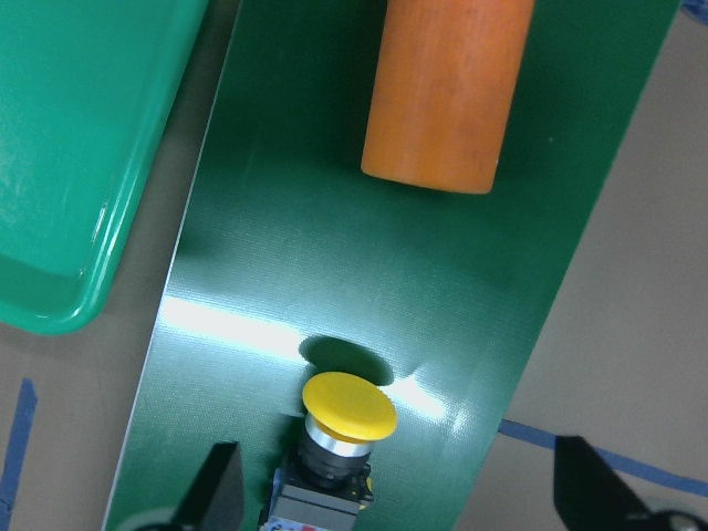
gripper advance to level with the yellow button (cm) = 3.8
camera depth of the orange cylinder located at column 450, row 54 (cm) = 14.9
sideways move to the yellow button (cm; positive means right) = -1.6
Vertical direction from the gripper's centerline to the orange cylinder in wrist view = up
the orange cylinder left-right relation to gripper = right
